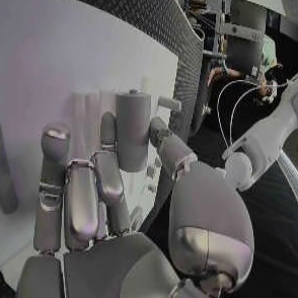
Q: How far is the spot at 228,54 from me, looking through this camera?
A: Approx. 99.1 centimeters
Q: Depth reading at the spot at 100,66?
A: Approx. 12.0 centimeters
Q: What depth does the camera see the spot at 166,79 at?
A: Approx. 27.2 centimeters
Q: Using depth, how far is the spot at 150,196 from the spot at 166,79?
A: Approx. 25.5 centimeters
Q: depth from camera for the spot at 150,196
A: Approx. 38.5 centimeters
